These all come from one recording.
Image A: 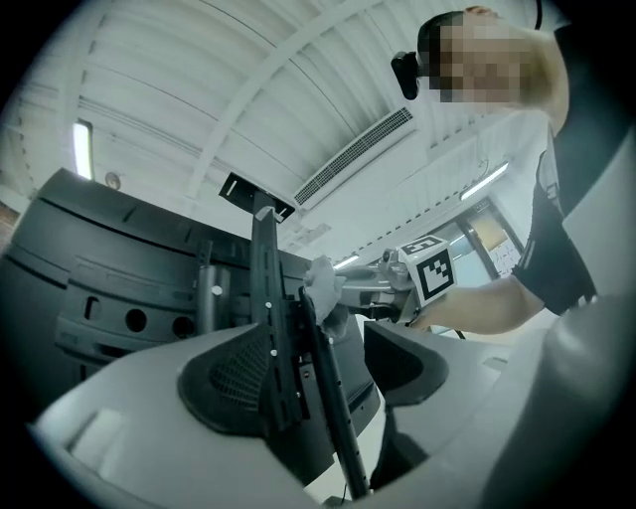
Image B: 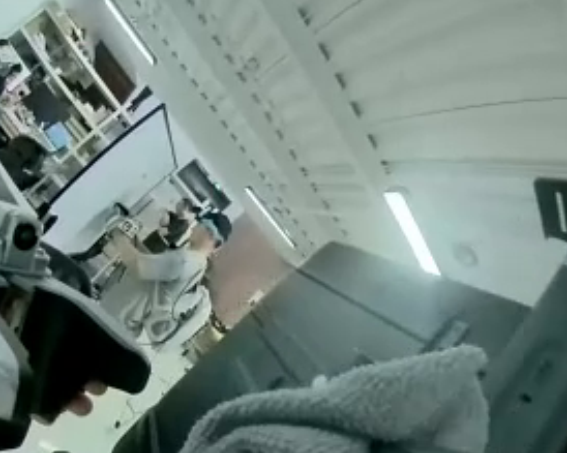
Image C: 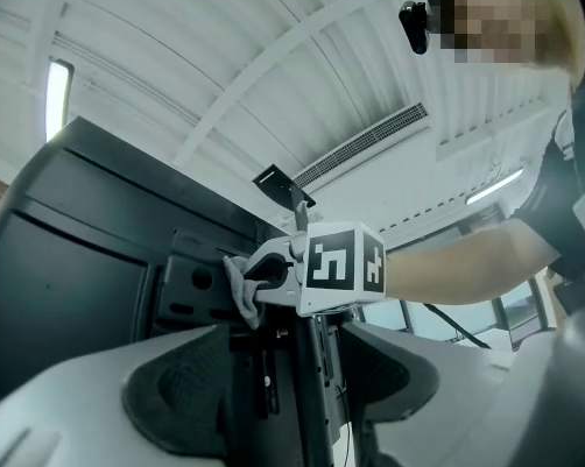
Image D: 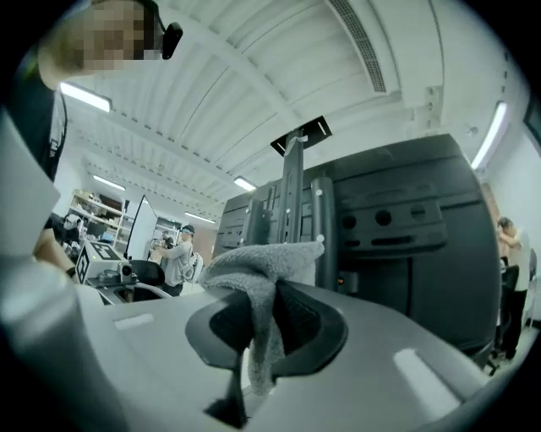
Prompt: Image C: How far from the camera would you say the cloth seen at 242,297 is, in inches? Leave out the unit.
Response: 9.0

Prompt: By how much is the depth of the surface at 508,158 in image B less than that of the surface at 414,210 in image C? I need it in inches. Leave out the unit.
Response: 58.6

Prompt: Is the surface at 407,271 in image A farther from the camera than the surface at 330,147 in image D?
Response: nope

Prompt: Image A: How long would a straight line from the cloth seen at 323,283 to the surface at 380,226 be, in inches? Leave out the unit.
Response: 123.7

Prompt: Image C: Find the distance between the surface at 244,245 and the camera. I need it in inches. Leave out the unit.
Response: 16.5

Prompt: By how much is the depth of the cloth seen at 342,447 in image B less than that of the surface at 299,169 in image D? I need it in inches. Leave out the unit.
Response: 11.5

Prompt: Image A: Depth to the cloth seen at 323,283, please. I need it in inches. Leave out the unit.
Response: 7.7

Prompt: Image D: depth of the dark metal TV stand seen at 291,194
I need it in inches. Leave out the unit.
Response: 14.0

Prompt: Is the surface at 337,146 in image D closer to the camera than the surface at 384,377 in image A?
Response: nope

